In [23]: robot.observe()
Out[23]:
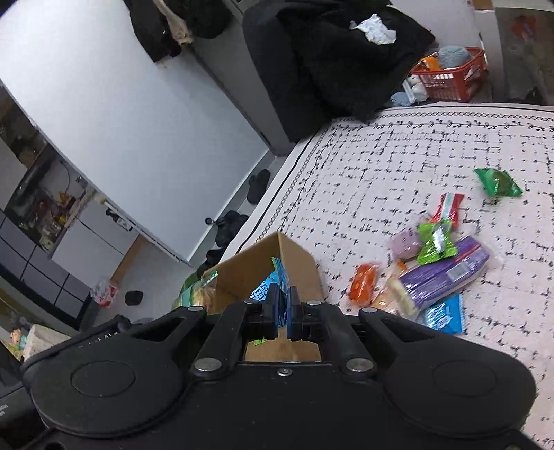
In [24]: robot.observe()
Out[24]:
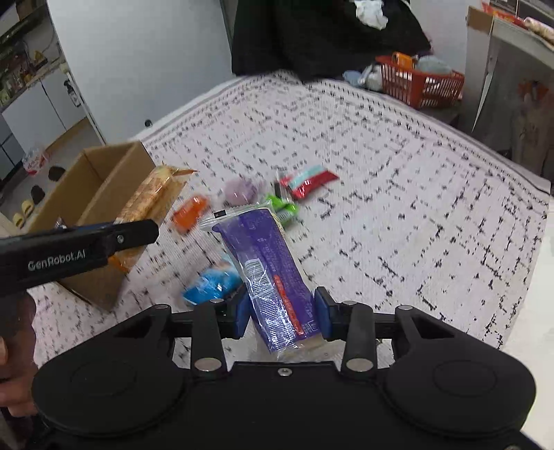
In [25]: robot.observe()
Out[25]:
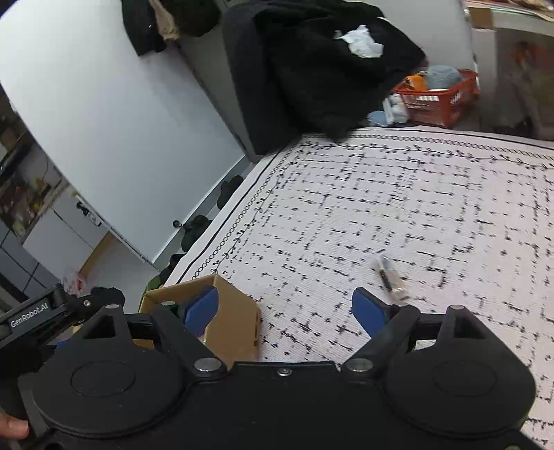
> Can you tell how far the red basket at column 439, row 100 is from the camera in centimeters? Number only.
35.7
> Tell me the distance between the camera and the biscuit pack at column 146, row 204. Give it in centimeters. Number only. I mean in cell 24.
17.1
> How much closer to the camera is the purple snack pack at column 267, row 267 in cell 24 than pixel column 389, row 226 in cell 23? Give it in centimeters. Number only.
20.8
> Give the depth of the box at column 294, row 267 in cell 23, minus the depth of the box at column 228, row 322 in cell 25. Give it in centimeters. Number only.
4.3
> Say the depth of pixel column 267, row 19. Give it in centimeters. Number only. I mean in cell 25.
37.2
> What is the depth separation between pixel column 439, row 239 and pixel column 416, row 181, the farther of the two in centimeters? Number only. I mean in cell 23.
11.6
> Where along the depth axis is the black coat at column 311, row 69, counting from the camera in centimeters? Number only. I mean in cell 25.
44.5
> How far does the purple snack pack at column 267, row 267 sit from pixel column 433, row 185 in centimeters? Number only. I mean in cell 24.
24.8
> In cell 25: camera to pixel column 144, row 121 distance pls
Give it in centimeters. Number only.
112.3
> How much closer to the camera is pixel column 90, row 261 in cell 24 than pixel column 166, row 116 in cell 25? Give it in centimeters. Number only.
110.5
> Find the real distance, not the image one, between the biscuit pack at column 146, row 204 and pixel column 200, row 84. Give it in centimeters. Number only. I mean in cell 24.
149.1
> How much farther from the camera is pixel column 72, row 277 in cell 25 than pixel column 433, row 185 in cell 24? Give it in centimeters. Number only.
144.4
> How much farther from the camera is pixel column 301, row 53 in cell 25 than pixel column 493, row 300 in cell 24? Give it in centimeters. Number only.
23.9
